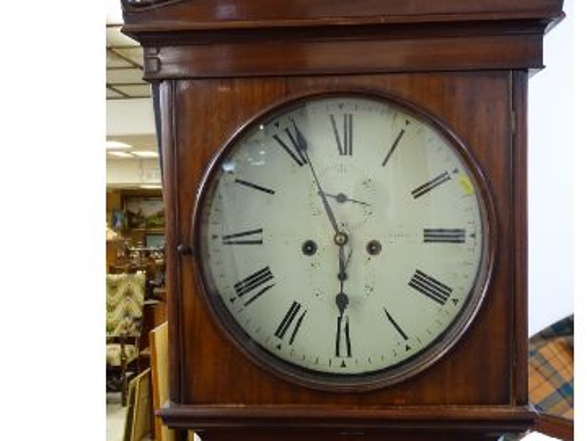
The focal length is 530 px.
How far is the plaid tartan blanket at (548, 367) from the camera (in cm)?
141.0
